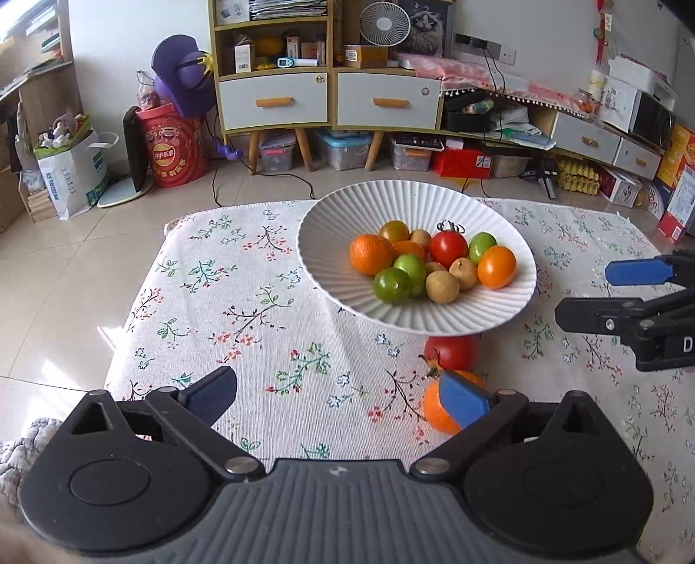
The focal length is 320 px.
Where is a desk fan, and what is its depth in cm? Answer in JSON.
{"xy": [385, 22], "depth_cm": 80.1}
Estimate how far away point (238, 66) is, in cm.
81.4
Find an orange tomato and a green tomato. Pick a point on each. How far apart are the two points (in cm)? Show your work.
Orange tomato: at (495, 267), depth ≈ 22.5 cm
Green tomato: at (392, 283), depth ≈ 21.8 cm
Difference across the image ≈ 8.4 cm
Depth difference = 22.5 − 21.8 = 0.7 cm
Total distance = √(difference across the image² + depth difference²) = √(8.4² + 0.7²) = 8.4 cm
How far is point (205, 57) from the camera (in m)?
0.791
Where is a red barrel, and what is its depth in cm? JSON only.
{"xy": [174, 139], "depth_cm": 97.2}
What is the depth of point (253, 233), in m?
0.332
